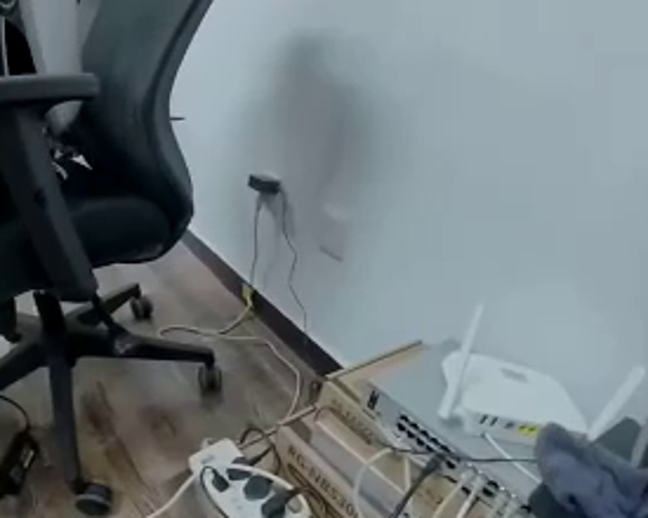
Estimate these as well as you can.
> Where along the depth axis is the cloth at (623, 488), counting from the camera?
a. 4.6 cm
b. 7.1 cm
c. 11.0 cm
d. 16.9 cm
d. 16.9 cm
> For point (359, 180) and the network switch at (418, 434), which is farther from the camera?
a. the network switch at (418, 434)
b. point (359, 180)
b. point (359, 180)
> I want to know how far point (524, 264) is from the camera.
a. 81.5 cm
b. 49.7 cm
b. 49.7 cm
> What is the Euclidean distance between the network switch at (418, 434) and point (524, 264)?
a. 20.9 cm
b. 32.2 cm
b. 32.2 cm
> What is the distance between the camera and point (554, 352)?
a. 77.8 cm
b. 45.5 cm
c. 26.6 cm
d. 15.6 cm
b. 45.5 cm
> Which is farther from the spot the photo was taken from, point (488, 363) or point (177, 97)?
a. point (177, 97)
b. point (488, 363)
a. point (177, 97)
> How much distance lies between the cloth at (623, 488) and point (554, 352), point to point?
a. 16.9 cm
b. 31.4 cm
b. 31.4 cm
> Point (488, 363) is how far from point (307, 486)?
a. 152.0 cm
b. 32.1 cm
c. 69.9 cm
b. 32.1 cm
